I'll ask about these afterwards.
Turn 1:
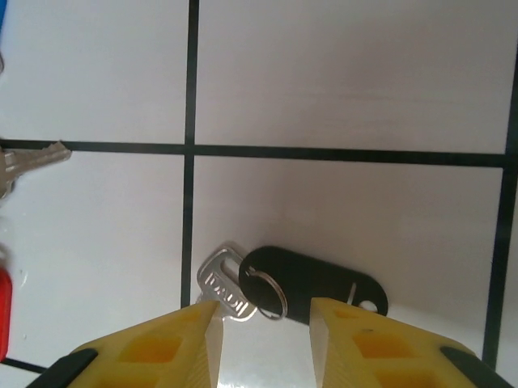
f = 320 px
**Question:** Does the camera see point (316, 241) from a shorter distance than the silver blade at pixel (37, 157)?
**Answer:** Yes.

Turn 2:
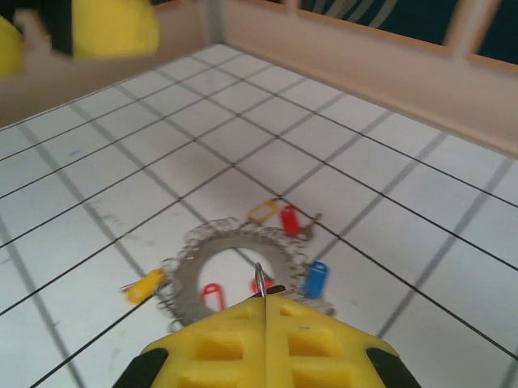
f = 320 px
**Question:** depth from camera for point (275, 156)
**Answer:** Around 0.507 m.

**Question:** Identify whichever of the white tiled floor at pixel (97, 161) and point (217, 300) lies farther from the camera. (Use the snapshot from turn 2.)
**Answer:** Looks like the white tiled floor at pixel (97, 161).

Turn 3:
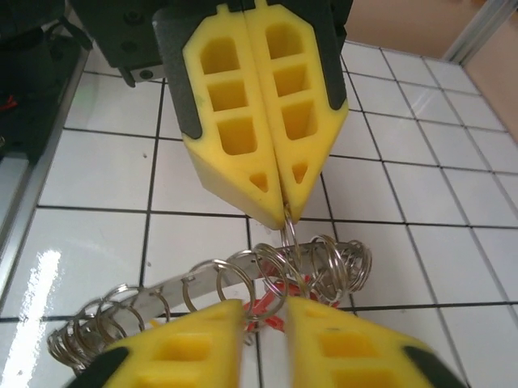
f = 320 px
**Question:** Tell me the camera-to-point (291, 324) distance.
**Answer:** 0.076 m from the camera.

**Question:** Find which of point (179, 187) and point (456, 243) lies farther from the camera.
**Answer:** Point (456, 243) is the farther one.

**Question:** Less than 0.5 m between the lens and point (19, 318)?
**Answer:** Yes.

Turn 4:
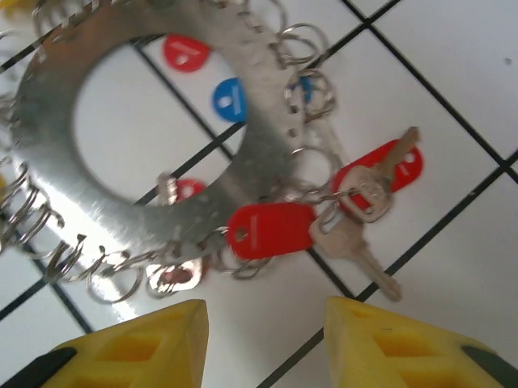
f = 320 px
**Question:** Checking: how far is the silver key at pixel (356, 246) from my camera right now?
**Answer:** About 0.147 m.

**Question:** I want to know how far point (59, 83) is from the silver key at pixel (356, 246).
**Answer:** Around 0.165 m.

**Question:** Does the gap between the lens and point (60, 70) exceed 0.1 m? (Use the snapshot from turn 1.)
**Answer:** Yes.

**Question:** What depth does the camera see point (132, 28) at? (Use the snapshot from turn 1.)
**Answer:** About 0.118 m.

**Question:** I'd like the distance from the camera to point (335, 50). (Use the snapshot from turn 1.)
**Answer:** Depth: 0.099 m.

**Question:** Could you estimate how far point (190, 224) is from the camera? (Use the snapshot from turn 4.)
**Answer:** 0.147 m, roughly.

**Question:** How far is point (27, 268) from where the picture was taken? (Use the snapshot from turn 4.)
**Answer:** The depth is 0.146 m.

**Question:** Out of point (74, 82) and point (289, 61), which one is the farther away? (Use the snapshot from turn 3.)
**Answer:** point (74, 82)

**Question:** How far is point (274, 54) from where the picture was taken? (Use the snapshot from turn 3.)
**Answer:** Looks like 0.101 m.

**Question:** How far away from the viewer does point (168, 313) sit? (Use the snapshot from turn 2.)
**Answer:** It's roughly 0.335 m from the lens.

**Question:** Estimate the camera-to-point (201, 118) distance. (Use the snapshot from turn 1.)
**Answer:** 0.113 m.

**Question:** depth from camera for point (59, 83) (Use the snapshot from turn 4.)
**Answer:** It's 0.157 m away.

